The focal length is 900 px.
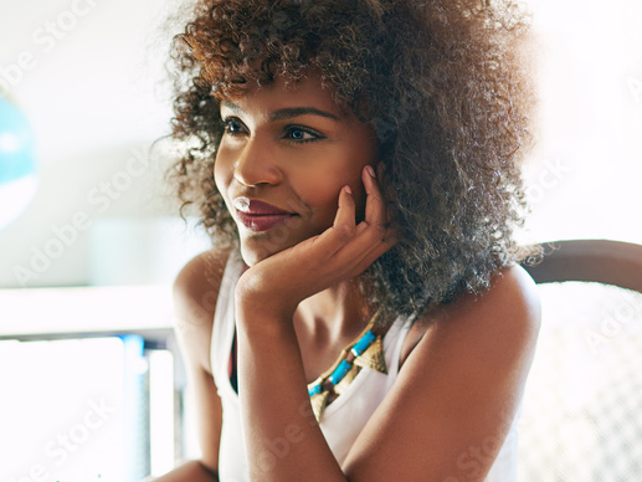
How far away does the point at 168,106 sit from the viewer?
249 cm

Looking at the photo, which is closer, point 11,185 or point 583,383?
point 583,383

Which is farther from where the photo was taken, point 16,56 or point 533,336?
point 16,56

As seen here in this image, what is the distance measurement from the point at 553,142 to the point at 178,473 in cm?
206

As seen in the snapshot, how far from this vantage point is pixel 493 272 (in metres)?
1.03

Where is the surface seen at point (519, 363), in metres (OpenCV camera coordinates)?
(0.21, 0.13, 0.95)

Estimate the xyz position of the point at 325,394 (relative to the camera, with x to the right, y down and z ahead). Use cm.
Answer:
(1, 18, 103)

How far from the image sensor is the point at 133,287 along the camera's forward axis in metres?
2.20

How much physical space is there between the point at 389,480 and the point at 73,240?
171 centimetres

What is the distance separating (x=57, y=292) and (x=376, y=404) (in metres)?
1.32

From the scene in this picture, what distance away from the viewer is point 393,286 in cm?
104

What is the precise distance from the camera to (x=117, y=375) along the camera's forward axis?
7.23ft

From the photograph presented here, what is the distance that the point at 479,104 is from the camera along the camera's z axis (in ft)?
3.44

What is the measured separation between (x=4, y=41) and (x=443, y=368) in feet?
5.61

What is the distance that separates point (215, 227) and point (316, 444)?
0.56 meters

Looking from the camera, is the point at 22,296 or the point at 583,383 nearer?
the point at 583,383

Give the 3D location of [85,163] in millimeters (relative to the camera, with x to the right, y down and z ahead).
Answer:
(-628, -206, 2431)

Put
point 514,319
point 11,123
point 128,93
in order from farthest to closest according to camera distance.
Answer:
point 128,93 → point 11,123 → point 514,319

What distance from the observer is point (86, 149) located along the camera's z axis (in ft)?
7.96

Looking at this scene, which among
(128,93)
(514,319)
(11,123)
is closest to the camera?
(514,319)

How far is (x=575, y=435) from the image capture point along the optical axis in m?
1.31

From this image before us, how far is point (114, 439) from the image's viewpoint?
2226 mm

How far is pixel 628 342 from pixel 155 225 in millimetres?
1341
